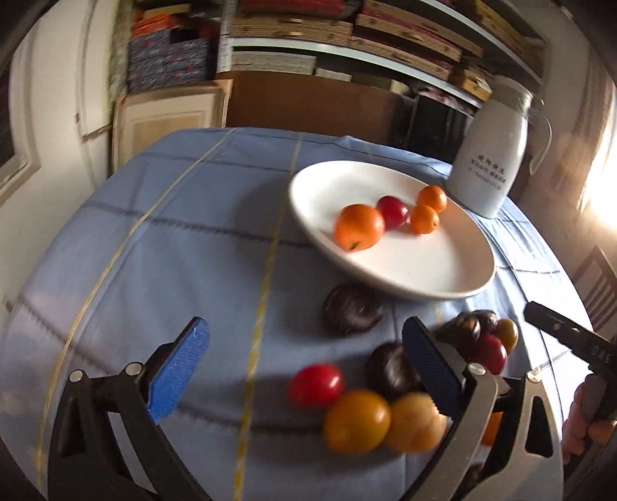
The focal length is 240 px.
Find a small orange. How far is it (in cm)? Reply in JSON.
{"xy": [358, 225], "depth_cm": 19.2}
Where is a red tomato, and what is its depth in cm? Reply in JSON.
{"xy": [318, 385], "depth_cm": 11.5}
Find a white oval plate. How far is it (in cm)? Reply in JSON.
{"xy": [450, 263], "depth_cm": 24.1}
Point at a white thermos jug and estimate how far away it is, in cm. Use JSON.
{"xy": [489, 157], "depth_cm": 31.5}
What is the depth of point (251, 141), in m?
0.434
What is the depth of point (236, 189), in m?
0.291
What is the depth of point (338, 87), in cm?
88.6
